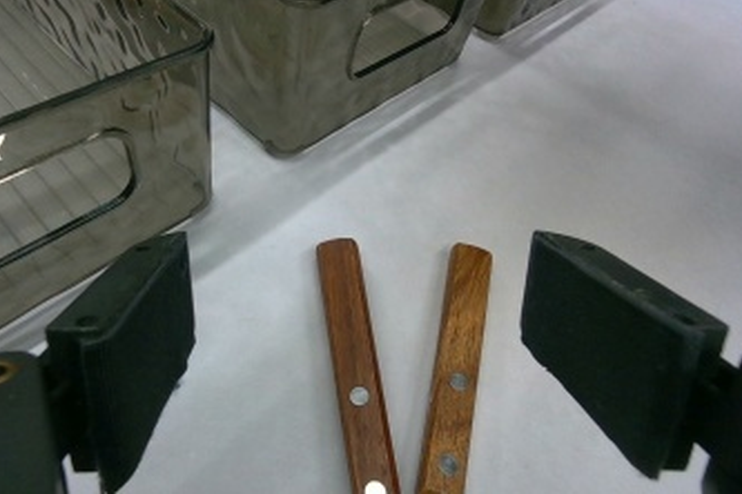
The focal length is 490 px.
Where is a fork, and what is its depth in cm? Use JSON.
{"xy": [455, 350], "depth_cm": 16.5}
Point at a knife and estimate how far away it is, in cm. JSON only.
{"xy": [355, 350], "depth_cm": 16.0}
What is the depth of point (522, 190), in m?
0.234
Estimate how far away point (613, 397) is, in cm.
7.4
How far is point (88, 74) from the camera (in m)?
0.234
